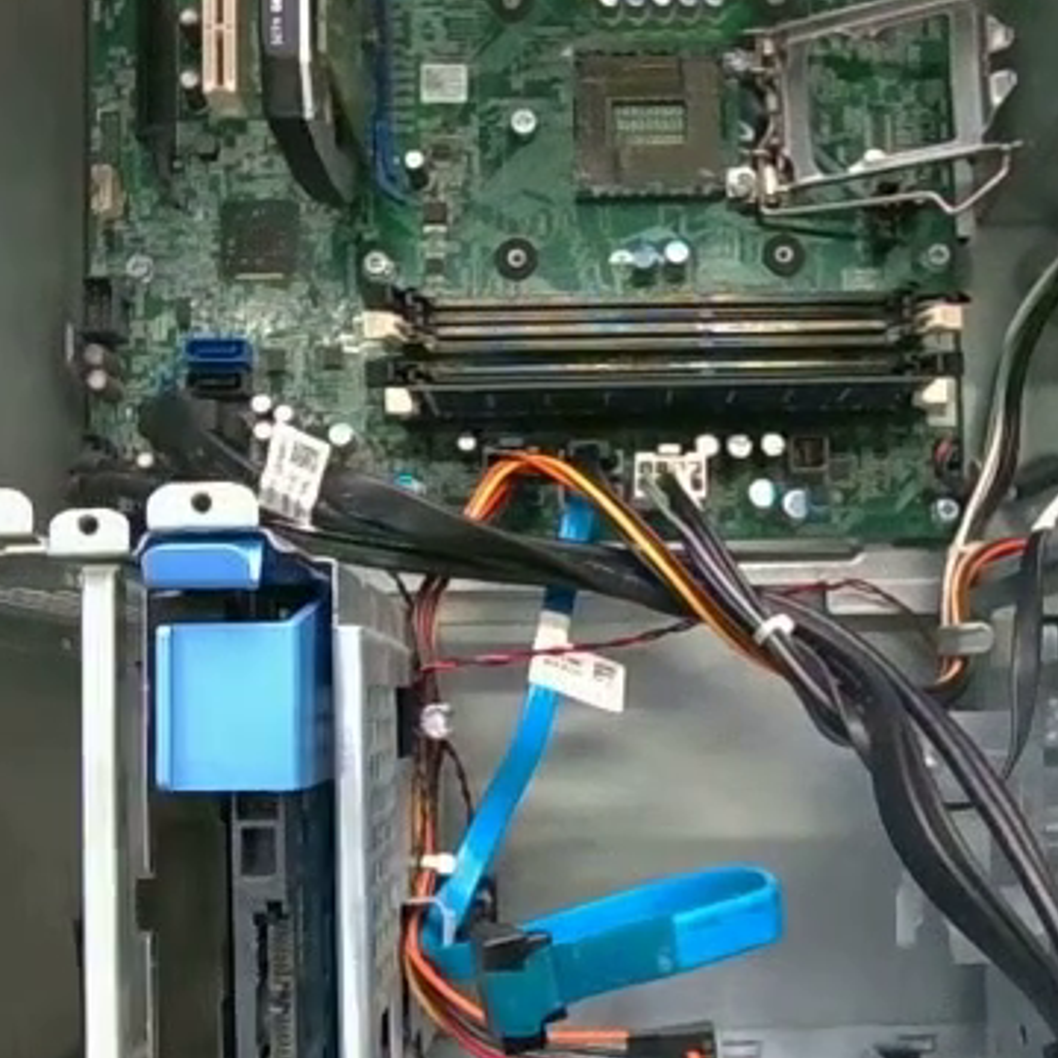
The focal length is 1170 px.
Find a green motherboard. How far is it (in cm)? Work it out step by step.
Position in the image: (545, 277)
Opposite edges: (92, 249), (956, 249)
Apparent size = 956 − 92 = 864 px
True size ≈ 24.1 cm
Depth = focal length × true size / apparent size = 1170 × 24.1 / 864 = 32.6 cm
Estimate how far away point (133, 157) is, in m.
0.324
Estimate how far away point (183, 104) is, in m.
0.324
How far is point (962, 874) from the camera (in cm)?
21.6
